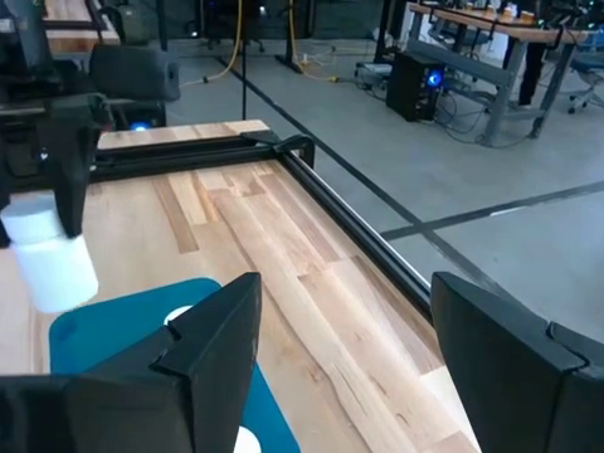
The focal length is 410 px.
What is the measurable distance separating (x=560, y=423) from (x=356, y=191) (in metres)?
2.42

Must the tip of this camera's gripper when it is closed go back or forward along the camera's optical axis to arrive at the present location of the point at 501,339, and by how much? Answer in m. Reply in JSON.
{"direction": "back", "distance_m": 0.036}

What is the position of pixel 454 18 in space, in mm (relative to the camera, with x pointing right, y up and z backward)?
(1199, 1631, -3127)

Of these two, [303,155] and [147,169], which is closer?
[147,169]

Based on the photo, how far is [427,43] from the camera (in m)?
3.47

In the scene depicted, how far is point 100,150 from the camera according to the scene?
64.2 cm

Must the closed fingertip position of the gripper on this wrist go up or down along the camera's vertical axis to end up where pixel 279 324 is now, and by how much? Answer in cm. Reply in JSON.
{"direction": "down", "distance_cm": 7.8}

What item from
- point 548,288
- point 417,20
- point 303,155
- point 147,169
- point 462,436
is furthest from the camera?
point 417,20

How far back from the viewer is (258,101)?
3.70 metres

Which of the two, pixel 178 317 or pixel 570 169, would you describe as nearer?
pixel 178 317

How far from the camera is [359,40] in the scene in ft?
18.71

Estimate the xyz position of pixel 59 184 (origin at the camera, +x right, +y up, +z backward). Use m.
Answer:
(-0.144, 0.025, -0.247)

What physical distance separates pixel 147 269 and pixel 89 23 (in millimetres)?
1447

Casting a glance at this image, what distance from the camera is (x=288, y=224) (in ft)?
1.80

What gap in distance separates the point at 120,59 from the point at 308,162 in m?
0.51

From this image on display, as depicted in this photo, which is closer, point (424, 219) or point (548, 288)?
point (548, 288)

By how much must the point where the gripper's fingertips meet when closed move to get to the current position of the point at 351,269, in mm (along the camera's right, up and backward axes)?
(44, -33, -372)

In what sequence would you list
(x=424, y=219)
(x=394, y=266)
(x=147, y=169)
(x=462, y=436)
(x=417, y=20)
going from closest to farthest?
(x=462, y=436)
(x=394, y=266)
(x=147, y=169)
(x=424, y=219)
(x=417, y=20)

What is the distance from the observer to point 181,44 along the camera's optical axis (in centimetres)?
503.9

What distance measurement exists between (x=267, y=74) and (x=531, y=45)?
256.9 cm

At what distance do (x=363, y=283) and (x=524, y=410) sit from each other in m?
0.40

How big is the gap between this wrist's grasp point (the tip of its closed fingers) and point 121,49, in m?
0.20

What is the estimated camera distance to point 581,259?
6.697 feet

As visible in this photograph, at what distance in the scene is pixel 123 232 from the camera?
510 millimetres

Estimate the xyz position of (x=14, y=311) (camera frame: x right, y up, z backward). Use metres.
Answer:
(-0.273, -0.081, -0.395)

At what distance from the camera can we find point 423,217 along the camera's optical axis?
227.1cm

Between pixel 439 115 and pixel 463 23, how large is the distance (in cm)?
78.2
